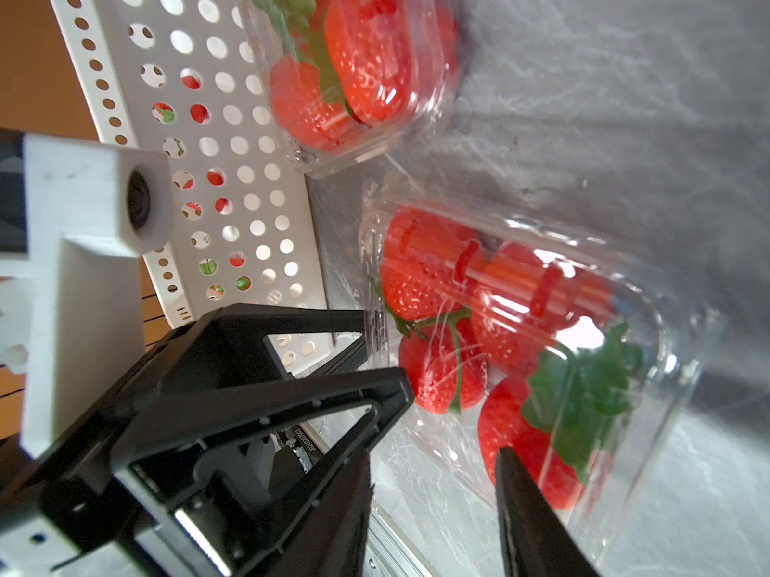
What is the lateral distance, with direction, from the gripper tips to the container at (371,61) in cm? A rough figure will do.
2 centimetres left.

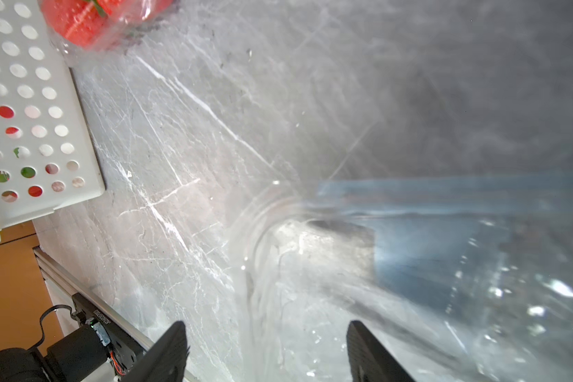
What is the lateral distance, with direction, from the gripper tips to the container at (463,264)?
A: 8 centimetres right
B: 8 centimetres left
A

